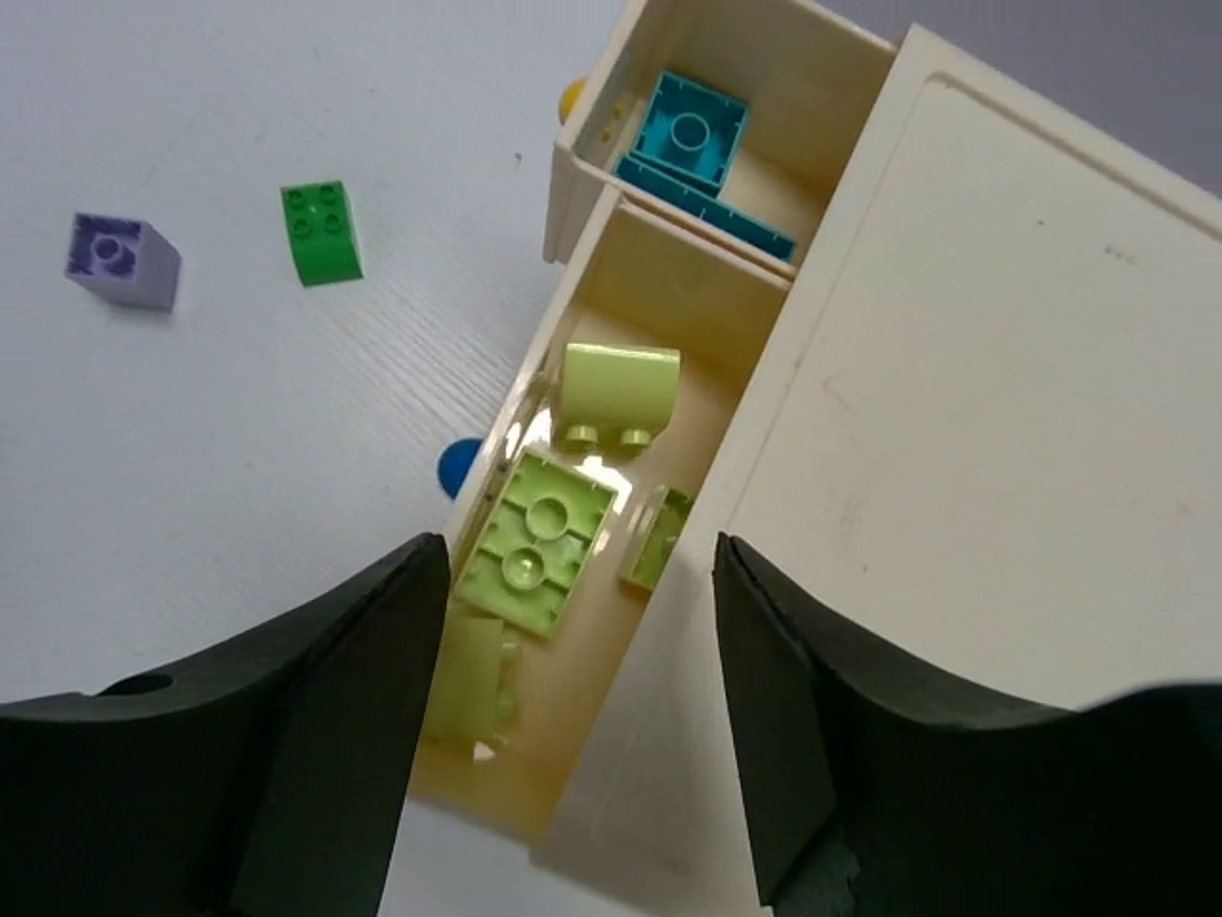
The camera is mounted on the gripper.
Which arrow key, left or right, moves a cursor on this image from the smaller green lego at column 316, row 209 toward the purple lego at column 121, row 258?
Left.
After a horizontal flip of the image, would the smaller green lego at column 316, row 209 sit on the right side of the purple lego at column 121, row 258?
No.
